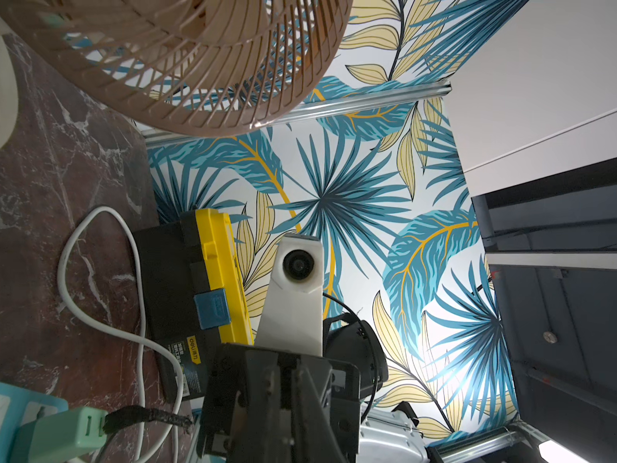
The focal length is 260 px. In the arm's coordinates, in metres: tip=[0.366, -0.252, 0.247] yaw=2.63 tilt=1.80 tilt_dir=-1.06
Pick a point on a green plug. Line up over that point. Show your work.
Green plug: pixel (67, 435)
Spot straight below the gripper: left of the picture
Offset right in the picture: about -0.019 m (as if seen from straight overhead; perspective puts the point's pixel right of the landing spot)
Offset up in the picture: about 0.132 m
Picture right, in the arm's axes = (cos(yaw), sin(yaw)) = (cos(2.63), sin(2.63)) = (-0.872, 0.490)
Picture up, in the arm's axes = (-sin(yaw), cos(yaw)) = (-0.490, -0.872)
Move = offset right * picture right + offset up * picture up = -0.019 * (-0.872, 0.490) + 0.132 * (-0.490, -0.872) = (-0.048, -0.124) m
New position = tip + move = (0.366, -0.252) + (-0.048, -0.124) = (0.318, -0.376) m
Distance to move = sqrt((-0.048)^2 + (-0.124)^2) = 0.133 m
Lined up before the move (within 0.02 m)? 0.133 >= 0.02, so no
